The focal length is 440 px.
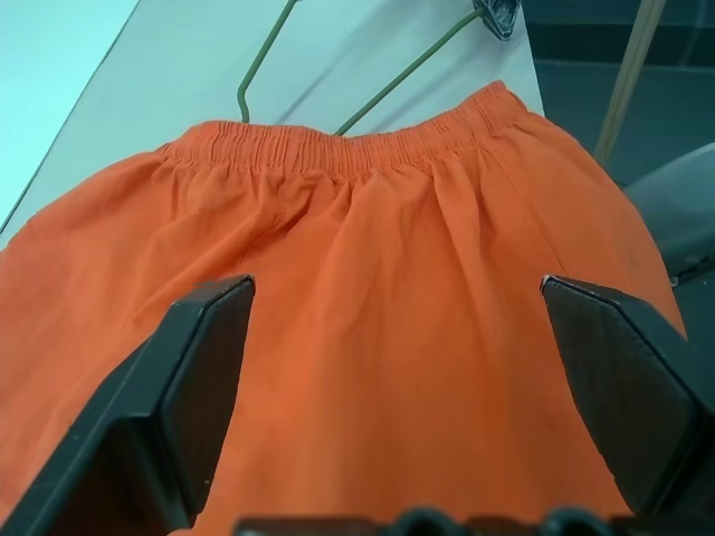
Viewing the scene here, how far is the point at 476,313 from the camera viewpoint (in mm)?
179

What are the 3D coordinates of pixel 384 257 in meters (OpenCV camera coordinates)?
(0.012, -0.005, 0.193)

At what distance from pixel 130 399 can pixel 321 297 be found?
0.131m

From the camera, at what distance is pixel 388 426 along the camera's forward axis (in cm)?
16.7

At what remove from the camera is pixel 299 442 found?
0.163 metres

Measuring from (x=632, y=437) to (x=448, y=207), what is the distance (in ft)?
0.471

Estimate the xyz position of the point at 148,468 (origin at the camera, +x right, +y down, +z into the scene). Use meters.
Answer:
(-0.030, 0.029, 0.063)

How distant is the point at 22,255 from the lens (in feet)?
0.733

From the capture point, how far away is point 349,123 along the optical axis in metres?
0.286

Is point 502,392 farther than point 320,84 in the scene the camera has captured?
No

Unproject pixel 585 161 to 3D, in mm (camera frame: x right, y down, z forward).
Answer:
(109, -51, 211)

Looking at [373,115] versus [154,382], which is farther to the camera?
[373,115]

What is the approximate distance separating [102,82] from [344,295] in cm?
30.4

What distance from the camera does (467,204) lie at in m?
0.203

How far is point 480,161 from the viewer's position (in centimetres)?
22.2

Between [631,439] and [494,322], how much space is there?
10.6 cm

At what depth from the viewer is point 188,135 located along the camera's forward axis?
0.249 m

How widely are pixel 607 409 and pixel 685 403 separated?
0.064 ft

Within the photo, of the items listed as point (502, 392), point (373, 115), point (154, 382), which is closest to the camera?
point (154, 382)

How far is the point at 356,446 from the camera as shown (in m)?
0.160

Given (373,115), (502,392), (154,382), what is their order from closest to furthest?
(154,382), (502,392), (373,115)

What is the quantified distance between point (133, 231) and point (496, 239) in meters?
0.178

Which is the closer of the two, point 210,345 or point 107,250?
point 210,345
